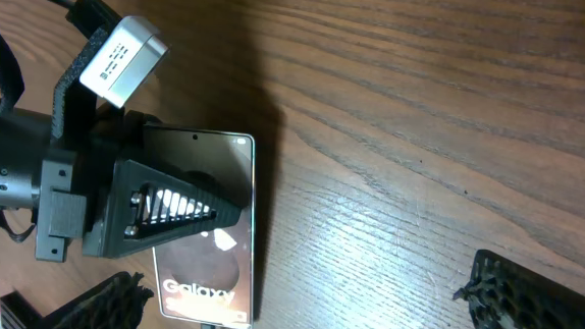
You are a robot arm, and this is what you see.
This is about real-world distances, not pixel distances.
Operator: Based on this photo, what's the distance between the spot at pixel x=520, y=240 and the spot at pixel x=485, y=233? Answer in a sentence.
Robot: The distance of the spot at pixel x=520, y=240 from the spot at pixel x=485, y=233 is about 0.015 m.
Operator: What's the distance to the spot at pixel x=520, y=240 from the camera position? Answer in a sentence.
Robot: The z-distance from the camera to the spot at pixel x=520, y=240 is 0.164 m.
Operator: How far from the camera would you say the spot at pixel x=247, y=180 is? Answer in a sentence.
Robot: The spot at pixel x=247, y=180 is at a depth of 0.217 m.
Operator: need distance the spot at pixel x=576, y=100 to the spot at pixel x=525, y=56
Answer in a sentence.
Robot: From the spot at pixel x=576, y=100 to the spot at pixel x=525, y=56 it is 0.028 m.
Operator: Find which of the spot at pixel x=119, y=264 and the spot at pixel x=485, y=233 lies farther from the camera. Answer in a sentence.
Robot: Between the spot at pixel x=119, y=264 and the spot at pixel x=485, y=233, the greater distance from the camera belongs to the spot at pixel x=119, y=264.
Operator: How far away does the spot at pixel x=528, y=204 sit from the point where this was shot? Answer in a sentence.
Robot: The spot at pixel x=528, y=204 sits 0.160 m from the camera.
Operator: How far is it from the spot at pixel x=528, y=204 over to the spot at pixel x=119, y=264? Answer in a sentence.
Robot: The 3D distance between the spot at pixel x=528, y=204 and the spot at pixel x=119, y=264 comes to 0.369 m.
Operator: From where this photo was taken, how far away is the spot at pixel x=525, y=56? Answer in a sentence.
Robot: The camera sees the spot at pixel x=525, y=56 at a depth of 0.150 m.
